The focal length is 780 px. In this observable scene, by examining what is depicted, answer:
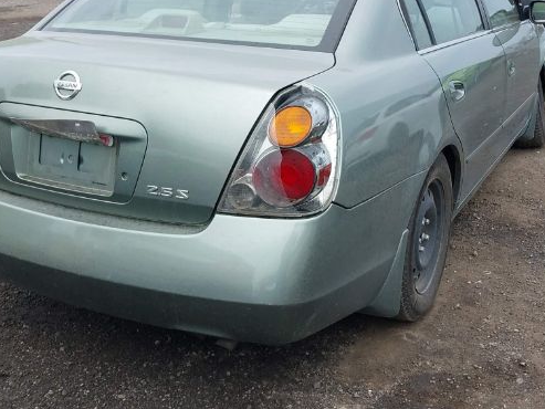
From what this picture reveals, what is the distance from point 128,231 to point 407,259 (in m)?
1.10

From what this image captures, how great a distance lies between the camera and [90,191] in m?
2.41

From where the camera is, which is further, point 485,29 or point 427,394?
point 485,29

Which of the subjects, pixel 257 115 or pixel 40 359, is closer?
pixel 257 115

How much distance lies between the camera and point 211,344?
9.95ft

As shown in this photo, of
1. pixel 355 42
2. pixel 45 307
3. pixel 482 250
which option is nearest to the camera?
pixel 355 42

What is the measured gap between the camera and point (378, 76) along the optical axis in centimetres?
265

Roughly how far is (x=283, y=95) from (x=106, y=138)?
555 millimetres

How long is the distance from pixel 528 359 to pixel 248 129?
5.01 feet

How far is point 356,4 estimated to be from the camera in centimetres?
288

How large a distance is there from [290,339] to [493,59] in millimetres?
2114

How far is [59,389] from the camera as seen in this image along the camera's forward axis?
2725 mm

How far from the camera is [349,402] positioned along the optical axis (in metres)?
2.73

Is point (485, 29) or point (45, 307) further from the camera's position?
point (485, 29)

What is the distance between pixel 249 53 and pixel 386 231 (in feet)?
2.48

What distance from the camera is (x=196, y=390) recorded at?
2.76 metres

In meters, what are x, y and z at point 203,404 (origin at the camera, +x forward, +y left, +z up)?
(2.69, 0.24, -0.68)

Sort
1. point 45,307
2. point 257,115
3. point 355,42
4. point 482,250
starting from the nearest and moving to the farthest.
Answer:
1. point 257,115
2. point 355,42
3. point 45,307
4. point 482,250

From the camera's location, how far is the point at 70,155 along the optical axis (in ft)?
8.00

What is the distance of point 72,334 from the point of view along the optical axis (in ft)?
10.1

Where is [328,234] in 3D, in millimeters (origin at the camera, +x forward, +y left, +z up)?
(2331, -166, -89)

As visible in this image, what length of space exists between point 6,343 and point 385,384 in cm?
144

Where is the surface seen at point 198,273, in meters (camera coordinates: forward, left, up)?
(2.28, 0.22, -0.20)
